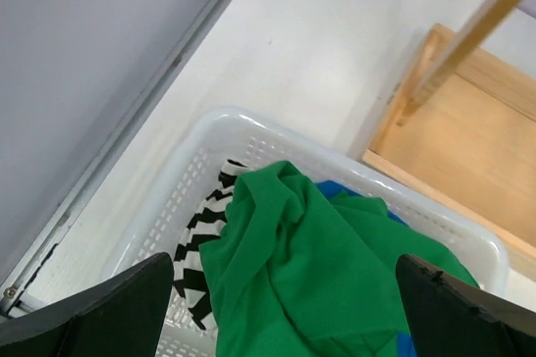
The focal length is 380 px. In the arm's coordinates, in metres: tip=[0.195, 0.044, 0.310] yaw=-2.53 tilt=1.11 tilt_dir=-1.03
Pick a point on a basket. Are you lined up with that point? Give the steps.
Basket: at (233, 119)
Spot straight below the gripper: (257, 283)
Offset right in the picture ≈ -0.028 m
Offset up in the picture ≈ 0.161 m
Picture right, in the arm's axes = (cos(yaw), sin(yaw)) = (cos(-2.53), sin(-2.53)) = (-0.819, -0.574)
Picture up, in the arm's axes = (-sin(yaw), cos(yaw)) = (0.574, -0.819)
Move = offset right * picture right + offset up * picture up = -0.028 * (-0.819, -0.574) + 0.161 * (0.574, -0.819) = (0.115, -0.116) m
New position = tip + move = (0.195, 0.044) + (0.115, -0.116) = (0.310, -0.072) m
Length of the move = sqrt(0.115^2 + (-0.116)^2) = 0.163 m
Lined up (within 0.02 m)? 0.163 >= 0.02, so no
